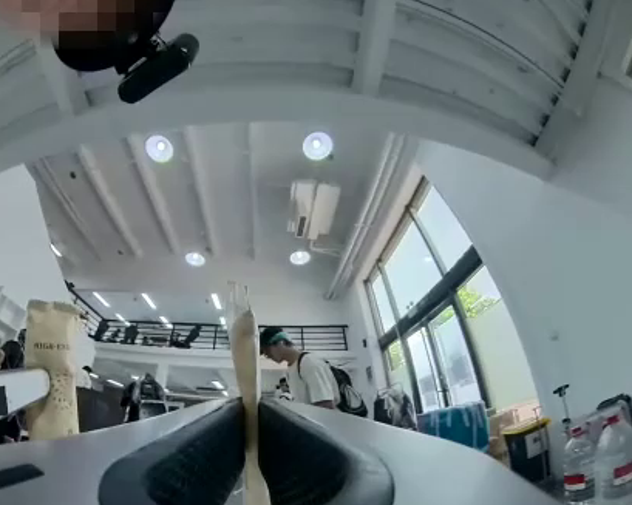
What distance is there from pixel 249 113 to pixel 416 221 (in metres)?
3.673

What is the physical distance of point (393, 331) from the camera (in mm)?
4542

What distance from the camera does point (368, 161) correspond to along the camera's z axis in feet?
15.982

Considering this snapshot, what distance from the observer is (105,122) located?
0.965 metres

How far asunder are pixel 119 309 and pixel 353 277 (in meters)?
7.275

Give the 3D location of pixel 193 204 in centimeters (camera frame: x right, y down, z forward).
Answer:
(-300.9, -129.9, 536.5)

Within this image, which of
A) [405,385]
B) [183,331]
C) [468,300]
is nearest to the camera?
[468,300]

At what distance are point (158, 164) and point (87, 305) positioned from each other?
444.1 cm

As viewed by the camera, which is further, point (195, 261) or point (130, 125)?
point (195, 261)

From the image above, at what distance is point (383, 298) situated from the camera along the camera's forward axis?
17.272 feet

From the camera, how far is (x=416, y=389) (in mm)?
3683

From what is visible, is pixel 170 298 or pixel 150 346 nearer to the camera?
pixel 150 346

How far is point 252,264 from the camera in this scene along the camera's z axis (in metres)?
6.622

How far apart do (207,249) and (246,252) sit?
120.4 cm

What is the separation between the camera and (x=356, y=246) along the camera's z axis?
5.300m

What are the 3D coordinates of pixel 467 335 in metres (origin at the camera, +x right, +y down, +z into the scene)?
(2.081, 1.032, 2.906)

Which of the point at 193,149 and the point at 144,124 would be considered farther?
the point at 193,149

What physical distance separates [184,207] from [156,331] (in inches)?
149.15

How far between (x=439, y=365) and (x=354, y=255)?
9.548ft

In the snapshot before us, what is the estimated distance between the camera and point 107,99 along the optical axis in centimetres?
101.9

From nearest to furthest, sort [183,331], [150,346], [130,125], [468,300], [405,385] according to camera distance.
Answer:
[130,125] → [468,300] → [405,385] → [150,346] → [183,331]

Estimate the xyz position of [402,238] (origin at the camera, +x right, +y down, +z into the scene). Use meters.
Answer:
(1.730, -0.294, 4.776)

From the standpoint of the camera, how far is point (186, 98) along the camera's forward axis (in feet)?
3.417
